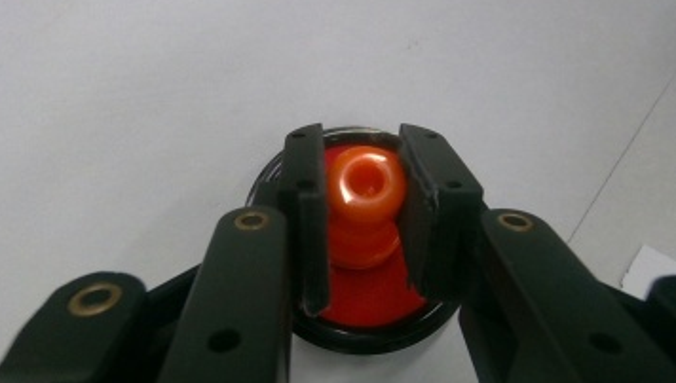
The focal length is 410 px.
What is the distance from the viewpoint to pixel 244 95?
0.147 meters

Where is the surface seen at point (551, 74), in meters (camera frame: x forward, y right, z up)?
(0.163, 0.084, 0.046)

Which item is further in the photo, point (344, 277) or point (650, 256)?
point (650, 256)

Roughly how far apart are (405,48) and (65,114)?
0.408ft

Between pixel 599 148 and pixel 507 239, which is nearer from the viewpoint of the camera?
pixel 507 239

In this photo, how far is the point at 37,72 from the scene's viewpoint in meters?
0.143

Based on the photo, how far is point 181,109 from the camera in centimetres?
14.3

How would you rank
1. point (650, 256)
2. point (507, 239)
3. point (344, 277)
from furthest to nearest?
point (650, 256) → point (344, 277) → point (507, 239)

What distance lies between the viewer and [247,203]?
121 millimetres

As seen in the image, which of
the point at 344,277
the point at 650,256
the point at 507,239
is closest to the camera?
the point at 507,239

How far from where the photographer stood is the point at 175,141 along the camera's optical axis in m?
0.137

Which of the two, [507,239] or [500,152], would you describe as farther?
[500,152]

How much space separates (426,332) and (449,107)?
83 mm

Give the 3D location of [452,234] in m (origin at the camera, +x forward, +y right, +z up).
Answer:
(0.078, 0.022, -0.008)

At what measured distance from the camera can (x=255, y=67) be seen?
152 millimetres

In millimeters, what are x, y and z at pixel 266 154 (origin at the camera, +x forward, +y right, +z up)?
(139, -24, 12)

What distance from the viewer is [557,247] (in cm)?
6.6

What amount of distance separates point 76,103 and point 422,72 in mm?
124

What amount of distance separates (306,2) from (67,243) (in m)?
0.123

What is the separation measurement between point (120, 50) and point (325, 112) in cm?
7.9

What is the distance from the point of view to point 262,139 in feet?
0.461

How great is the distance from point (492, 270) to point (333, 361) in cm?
6.5

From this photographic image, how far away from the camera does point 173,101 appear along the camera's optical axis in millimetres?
144
